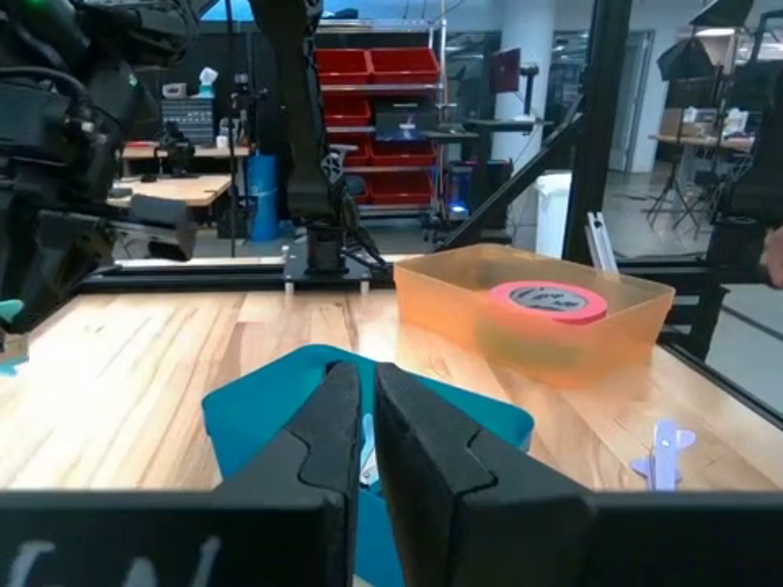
Operator: In this wrist-cam shot, is the teal bin located at (248,408) on the left or the right side of the fingers?
Robot: Left
Operator: From the tips of the fingers, how far forward along the approach axis is the teal bin located at (248,408)?
Robot: 227 mm
Operator: What vertical correction in the tool frame aligns the tool tip with the teal bin located at (248,408)?
Robot: Down by 144 mm
